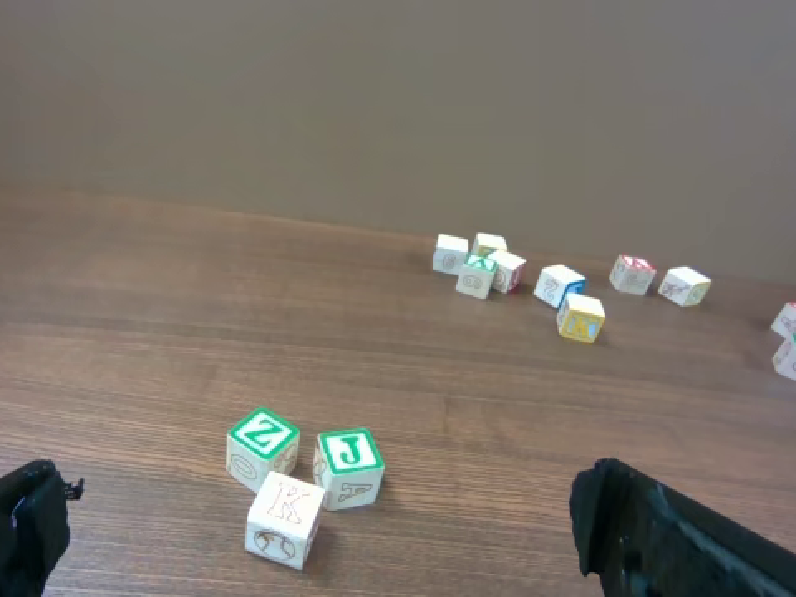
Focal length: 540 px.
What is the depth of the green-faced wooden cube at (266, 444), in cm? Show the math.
True size ~ 4.1 cm
Edge pixels: (234, 476), (287, 424)
Apparent size = sqrt((287 - 234)**2 + (476 - 424)**2) = 74 px
Distance from the camera = focal length * true size / apparent size = 540 * 4.1 / 74 = 29.9 cm
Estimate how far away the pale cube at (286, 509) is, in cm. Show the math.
True size ~ 3.9 cm
Edge pixels: (269, 559), (297, 480)
Apparent size = sqrt((297 - 269)**2 + (559 - 480)**2) = 84 px
Distance from the camera = focal length * true size / apparent size = 540 * 3.9 / 84 = 25.1 cm
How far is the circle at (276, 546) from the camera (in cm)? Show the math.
True size ~ 2.0 cm
Edge pixels: (254, 535), (293, 555)
Apparent size = sqrt((293 - 254)**2 + (555 - 535)**2) = 44 px
Distance from the camera = focal length * true size / apparent size = 540 * 2.0 / 44 = 24.5 cm
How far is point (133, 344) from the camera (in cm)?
38.9
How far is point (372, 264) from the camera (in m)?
0.546
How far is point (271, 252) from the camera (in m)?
0.540
